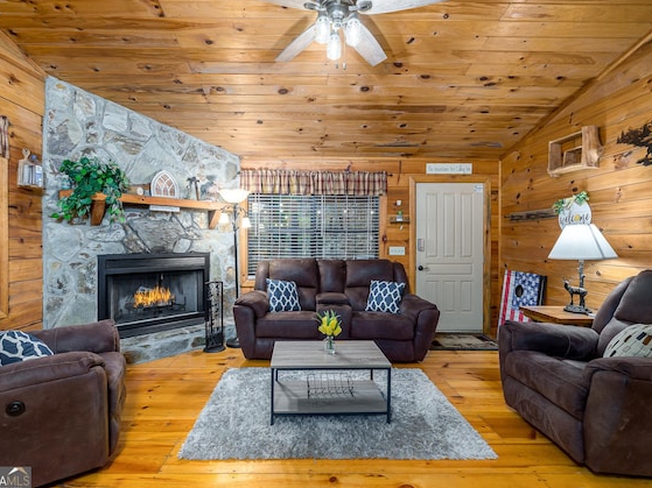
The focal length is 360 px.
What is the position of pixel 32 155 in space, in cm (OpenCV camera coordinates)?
(-238, -72, 293)

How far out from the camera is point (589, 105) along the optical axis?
325 centimetres

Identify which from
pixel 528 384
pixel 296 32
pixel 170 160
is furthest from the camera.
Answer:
pixel 170 160

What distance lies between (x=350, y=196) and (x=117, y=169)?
273cm

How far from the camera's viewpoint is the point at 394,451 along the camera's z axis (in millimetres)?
2105

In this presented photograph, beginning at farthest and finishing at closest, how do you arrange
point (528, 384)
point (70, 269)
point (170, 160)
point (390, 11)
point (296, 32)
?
1. point (170, 160)
2. point (70, 269)
3. point (296, 32)
4. point (528, 384)
5. point (390, 11)

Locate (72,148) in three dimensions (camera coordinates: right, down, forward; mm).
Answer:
(-2268, -858, 3235)

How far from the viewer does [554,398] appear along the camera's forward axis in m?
2.05

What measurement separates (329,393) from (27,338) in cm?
189

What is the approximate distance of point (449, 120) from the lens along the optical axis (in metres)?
3.91

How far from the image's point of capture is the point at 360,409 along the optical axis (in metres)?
2.40

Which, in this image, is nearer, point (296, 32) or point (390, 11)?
point (390, 11)

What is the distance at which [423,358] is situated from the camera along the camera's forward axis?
12.0ft

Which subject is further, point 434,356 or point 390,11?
point 434,356

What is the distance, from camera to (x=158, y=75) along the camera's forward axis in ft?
10.3

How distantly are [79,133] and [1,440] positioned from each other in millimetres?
2630

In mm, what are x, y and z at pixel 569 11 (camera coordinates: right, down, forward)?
(1712, -1637, 2488)

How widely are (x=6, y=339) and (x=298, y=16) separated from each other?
2696 millimetres

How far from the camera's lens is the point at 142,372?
11.1 ft

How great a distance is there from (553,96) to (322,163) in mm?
2679

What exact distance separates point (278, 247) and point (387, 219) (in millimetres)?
1535

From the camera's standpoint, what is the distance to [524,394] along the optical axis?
2355mm
